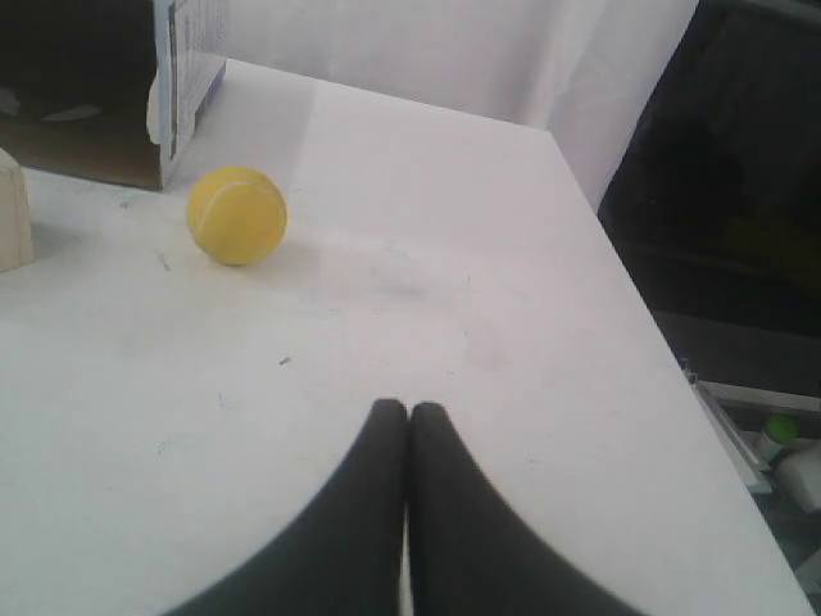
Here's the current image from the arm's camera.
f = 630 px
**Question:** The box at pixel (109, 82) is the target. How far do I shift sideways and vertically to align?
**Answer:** 18 centimeters to the left, then 5 centimeters up.

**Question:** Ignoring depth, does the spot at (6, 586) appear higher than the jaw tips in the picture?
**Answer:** No.

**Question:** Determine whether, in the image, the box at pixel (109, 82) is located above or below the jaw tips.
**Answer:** Above.

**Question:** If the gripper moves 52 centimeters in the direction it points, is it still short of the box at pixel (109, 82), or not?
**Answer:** No.

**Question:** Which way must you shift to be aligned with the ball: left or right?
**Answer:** Left.

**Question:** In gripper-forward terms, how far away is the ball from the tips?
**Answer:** Approximately 27 centimeters.

